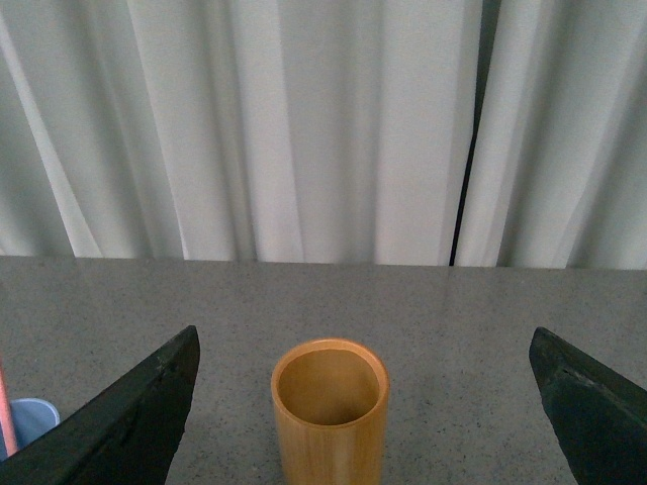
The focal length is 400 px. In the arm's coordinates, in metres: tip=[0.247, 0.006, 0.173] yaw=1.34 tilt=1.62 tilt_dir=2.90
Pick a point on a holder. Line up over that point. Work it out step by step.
Holder: at (331, 409)
Going straight down, the gripper lands: below the picture
Error right in the picture ≈ -0.007 m
Error up in the picture ≈ 0.161 m
Picture right, in the arm's axes = (cos(yaw), sin(yaw)) = (cos(1.34), sin(1.34)) = (0.229, 0.973)
Picture up, in the arm's axes = (-sin(yaw), cos(yaw)) = (-0.973, 0.229)
Move = error right * picture right + error up * picture up = -0.007 * (0.229, 0.973) + 0.161 * (-0.973, 0.229) = (-0.158, 0.030) m
Goal = tip + move = (0.247, 0.006) + (-0.158, 0.030) = (0.089, 0.036) m
Distance to move = sqrt((-0.158)^2 + 0.030^2) = 0.161 m
Lined up already (within 0.02 m)? 0.161 >= 0.02, so no
